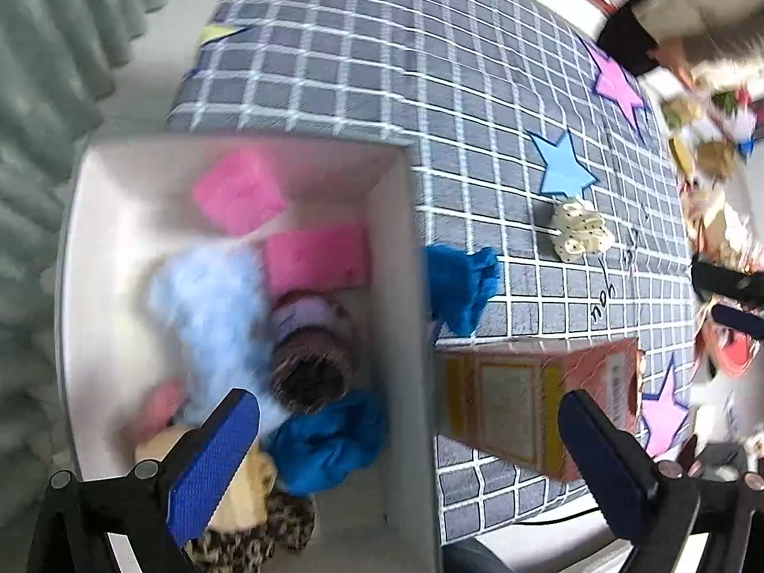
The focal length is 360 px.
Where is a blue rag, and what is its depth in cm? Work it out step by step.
Position in the image: (464, 284)
Edge pixels: (463, 250), (463, 337)
Size in the image = 337 − 250 = 87 px
True size ≈ 7.2 cm
Depth = focal length × true size ÷ size in the image = 360 × 7.2 ÷ 87 = 29.8 cm
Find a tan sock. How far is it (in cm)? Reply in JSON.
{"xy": [243, 494], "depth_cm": 17.9}
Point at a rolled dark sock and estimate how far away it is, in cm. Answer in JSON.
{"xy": [310, 365], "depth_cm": 21.0}
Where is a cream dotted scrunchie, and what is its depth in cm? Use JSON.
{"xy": [578, 231], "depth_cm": 37.3}
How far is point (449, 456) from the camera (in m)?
0.312
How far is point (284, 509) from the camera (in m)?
0.213
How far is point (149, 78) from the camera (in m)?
0.669
